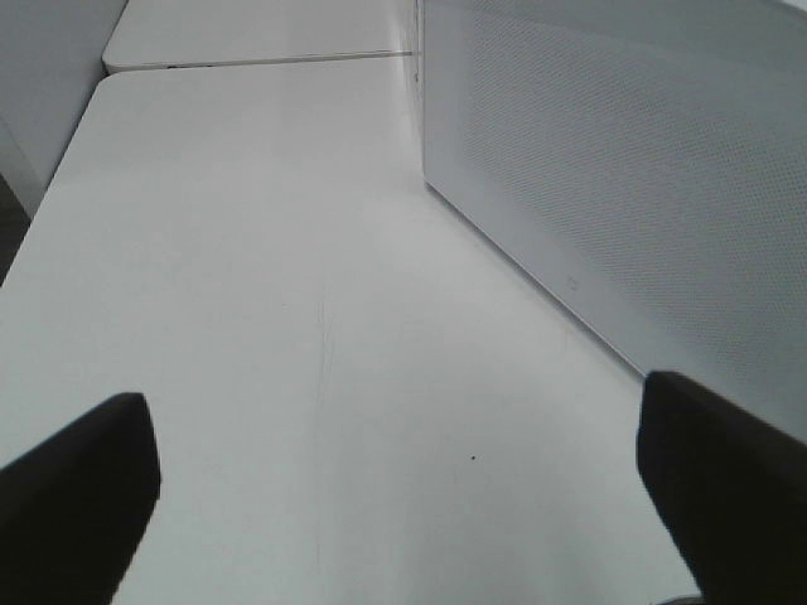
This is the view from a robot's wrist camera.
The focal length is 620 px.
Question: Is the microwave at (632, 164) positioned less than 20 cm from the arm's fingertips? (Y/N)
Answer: N

